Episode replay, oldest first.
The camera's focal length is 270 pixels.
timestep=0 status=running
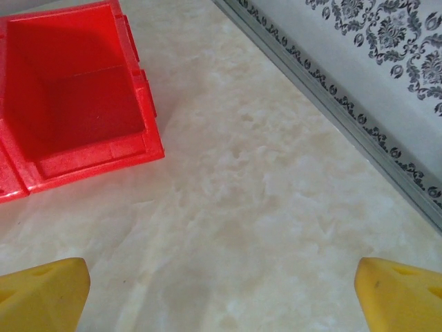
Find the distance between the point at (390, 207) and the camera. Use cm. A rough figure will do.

~26 cm

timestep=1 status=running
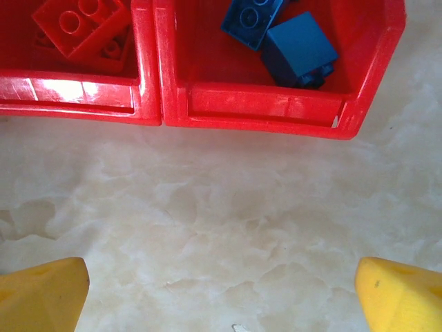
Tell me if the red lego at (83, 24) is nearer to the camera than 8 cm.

no

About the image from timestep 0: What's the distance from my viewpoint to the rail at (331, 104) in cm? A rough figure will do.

~36 cm

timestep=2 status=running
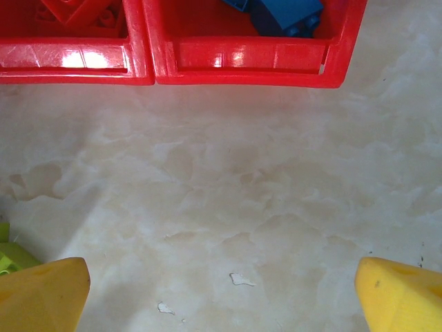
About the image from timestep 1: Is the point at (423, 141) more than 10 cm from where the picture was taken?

yes

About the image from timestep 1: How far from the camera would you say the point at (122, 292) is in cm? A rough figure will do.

~18 cm

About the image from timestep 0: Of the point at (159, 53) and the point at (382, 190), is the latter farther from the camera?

no

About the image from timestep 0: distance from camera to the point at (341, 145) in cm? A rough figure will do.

~30 cm

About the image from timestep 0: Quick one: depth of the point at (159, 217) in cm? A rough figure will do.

~26 cm

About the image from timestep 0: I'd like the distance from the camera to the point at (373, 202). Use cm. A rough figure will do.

~26 cm

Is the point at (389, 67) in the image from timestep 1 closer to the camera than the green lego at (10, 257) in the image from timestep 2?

no

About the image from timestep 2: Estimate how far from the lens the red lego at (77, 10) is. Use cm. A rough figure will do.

~17 cm

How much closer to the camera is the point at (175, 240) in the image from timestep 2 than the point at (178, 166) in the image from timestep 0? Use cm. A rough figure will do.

10 cm

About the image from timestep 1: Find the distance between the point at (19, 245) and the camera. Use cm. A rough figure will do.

~18 cm

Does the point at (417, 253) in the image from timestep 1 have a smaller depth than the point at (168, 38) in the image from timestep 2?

no

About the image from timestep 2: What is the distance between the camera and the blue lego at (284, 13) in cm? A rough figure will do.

~18 cm

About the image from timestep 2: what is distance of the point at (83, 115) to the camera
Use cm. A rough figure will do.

~21 cm

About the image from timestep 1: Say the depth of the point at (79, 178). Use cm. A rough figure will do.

~19 cm

